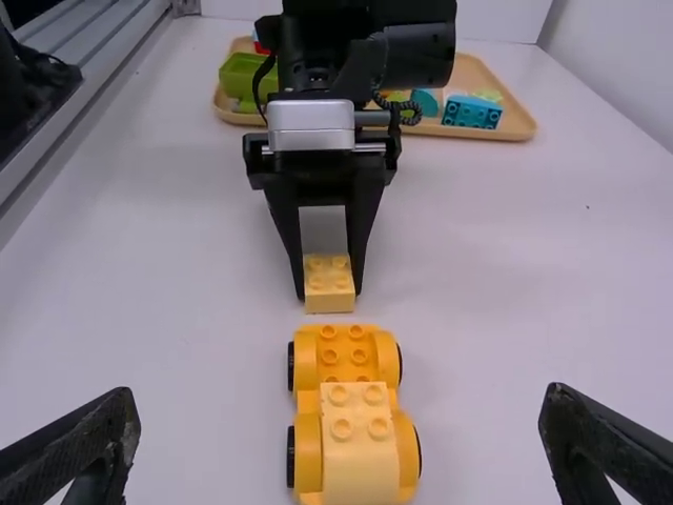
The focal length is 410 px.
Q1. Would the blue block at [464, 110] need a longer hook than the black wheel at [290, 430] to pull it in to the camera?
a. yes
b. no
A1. a

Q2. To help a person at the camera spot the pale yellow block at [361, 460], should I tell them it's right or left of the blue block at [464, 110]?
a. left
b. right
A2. a

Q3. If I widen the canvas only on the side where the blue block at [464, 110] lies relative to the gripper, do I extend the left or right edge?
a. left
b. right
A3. b

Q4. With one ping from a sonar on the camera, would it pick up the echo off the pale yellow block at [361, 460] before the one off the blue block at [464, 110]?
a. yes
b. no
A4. a

